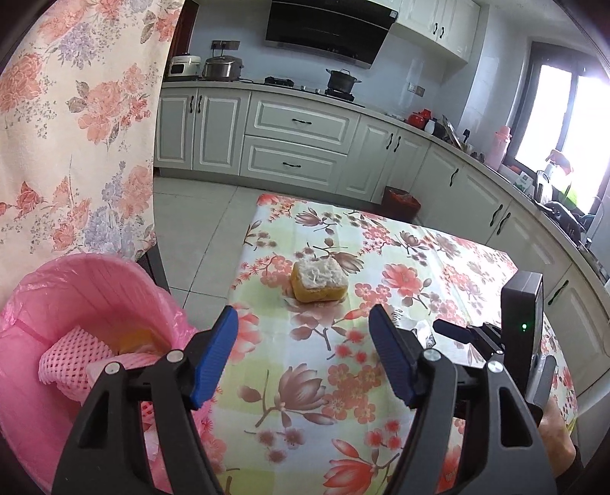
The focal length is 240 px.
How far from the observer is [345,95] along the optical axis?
1.438 meters

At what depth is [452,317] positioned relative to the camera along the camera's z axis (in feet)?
1.026

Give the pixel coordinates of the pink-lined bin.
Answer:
(76, 305)

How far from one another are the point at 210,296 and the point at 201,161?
3.613 ft

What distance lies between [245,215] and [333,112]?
35.09 inches

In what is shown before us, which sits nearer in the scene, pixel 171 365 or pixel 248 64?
pixel 171 365

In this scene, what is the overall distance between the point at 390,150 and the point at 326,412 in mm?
1703

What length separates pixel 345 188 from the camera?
67.43 inches

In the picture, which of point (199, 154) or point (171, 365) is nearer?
point (171, 365)

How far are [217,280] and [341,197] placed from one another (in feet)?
3.756

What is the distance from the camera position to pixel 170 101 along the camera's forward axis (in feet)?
3.960

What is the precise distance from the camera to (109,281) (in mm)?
180

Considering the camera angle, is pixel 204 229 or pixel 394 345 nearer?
pixel 394 345

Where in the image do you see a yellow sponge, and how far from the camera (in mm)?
[318,280], 277 mm

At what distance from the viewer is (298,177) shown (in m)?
1.657

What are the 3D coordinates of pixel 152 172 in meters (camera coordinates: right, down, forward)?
(-0.362, -0.188, 0.456)

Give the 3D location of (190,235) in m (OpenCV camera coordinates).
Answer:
(-0.633, -0.087, 1.211)

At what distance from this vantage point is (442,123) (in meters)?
1.360

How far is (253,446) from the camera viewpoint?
5.81 inches
